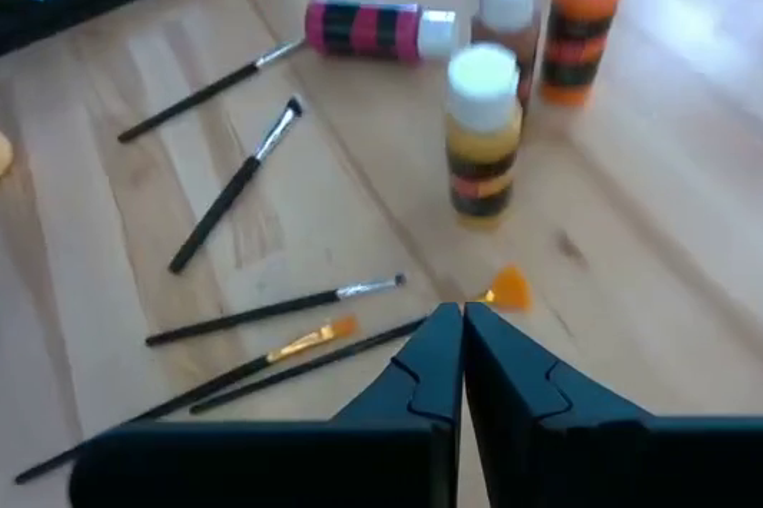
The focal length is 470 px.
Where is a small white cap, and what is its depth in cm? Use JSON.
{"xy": [481, 66], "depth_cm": 17.7}
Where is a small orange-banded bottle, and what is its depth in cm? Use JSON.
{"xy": [570, 37], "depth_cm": 24.9}
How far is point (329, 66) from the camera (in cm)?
32.5
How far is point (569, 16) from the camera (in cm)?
23.9
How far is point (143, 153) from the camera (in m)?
0.305
